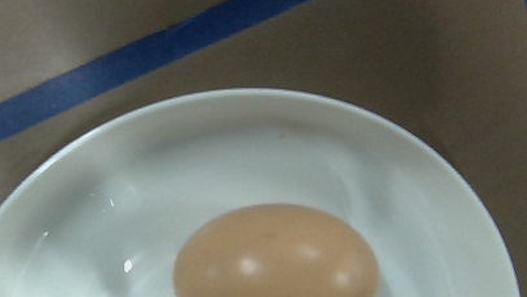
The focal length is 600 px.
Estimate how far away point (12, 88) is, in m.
0.184
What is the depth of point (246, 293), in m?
0.196
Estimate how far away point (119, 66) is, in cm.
18.7
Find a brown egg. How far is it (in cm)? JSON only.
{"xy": [272, 275], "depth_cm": 19.5}
